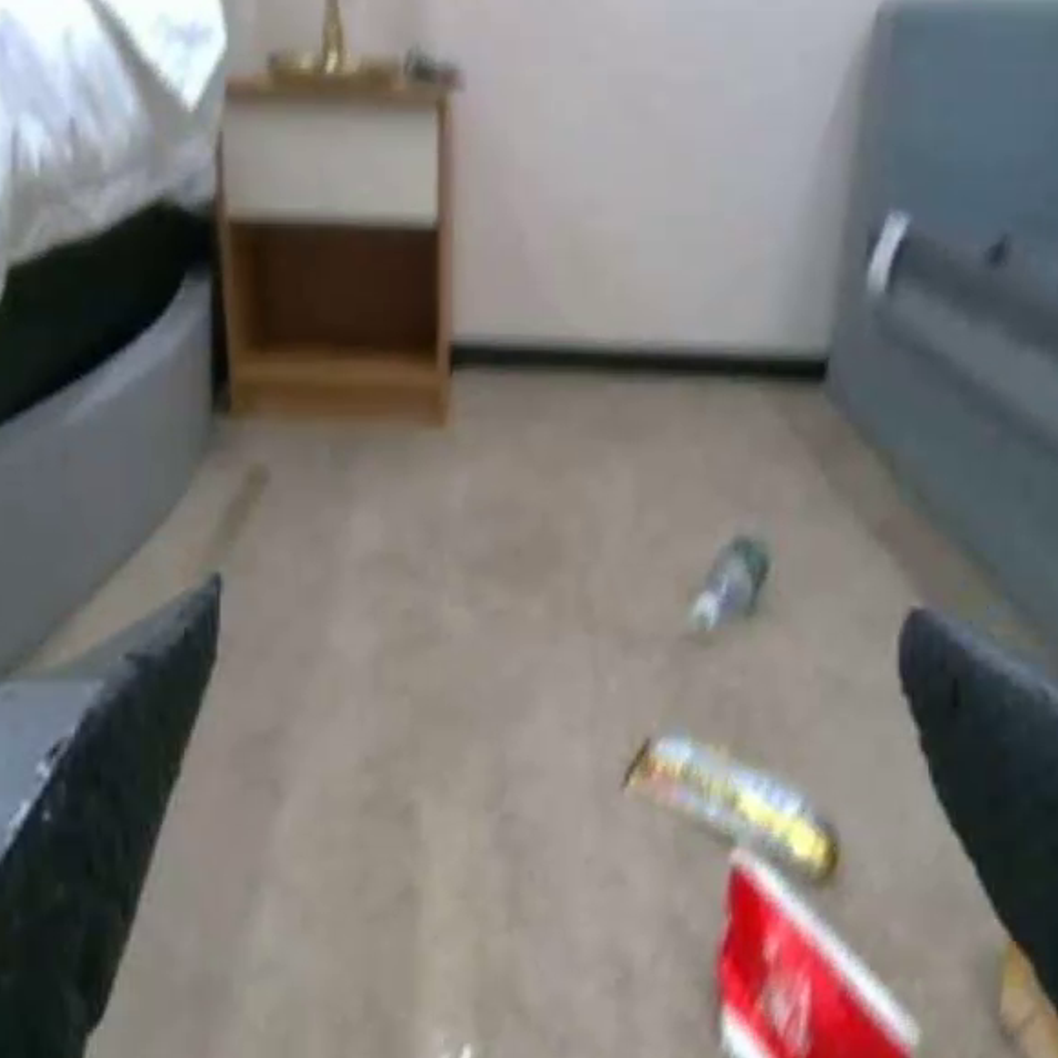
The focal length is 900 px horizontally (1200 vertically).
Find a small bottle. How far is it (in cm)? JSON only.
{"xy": [743, 564], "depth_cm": 113.3}
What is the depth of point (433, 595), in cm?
116.7
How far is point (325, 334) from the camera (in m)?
1.897
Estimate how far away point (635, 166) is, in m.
1.829
